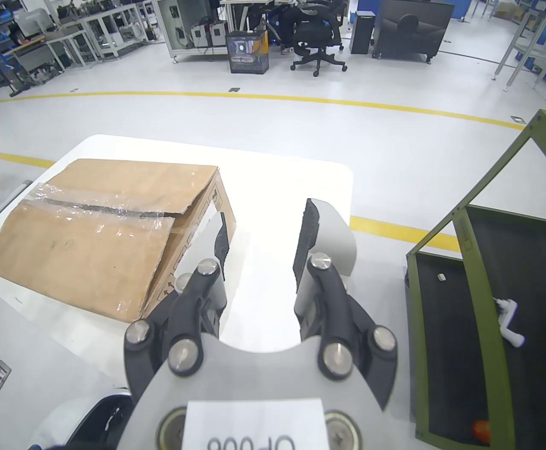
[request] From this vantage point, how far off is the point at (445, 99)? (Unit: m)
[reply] About 1.93 m.
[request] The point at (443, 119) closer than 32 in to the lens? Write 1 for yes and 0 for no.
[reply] 0
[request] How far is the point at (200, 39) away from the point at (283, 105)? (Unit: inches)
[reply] About 75 in.
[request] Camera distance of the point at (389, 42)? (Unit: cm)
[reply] About 246 cm.
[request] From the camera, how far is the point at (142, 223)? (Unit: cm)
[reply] About 27 cm.
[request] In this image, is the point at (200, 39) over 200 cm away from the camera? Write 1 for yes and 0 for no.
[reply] 1
